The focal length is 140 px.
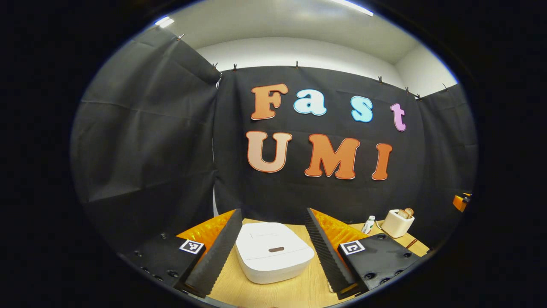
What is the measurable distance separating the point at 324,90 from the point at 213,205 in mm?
1391

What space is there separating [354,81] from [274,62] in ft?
2.384

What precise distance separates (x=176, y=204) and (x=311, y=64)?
158.5 cm

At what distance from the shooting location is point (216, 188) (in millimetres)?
1036

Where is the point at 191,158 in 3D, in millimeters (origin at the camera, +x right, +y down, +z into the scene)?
(-549, 29, 784)

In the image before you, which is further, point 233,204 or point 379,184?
point 233,204

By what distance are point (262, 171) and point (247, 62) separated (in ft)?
3.781

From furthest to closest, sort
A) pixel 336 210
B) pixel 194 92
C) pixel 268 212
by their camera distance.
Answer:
pixel 268 212
pixel 336 210
pixel 194 92

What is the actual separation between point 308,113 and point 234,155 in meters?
0.652

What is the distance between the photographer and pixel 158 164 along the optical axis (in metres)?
0.524

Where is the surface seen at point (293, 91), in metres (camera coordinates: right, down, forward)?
(0.144, -0.542, 0.922)

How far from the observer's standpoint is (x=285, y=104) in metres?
0.931

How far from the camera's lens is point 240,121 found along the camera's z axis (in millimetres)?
1011

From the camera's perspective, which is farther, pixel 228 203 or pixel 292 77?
pixel 228 203

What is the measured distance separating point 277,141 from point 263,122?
19.1 centimetres

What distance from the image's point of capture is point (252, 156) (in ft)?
3.236

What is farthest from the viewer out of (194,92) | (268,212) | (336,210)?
(268,212)

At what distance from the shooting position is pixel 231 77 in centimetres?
101.5

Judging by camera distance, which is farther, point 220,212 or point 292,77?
point 220,212

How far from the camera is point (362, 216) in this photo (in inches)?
31.83

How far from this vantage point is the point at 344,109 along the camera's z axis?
33.44 inches

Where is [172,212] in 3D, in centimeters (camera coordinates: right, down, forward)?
(-60.8, 38.9, 58.1)

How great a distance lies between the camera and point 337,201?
858 mm
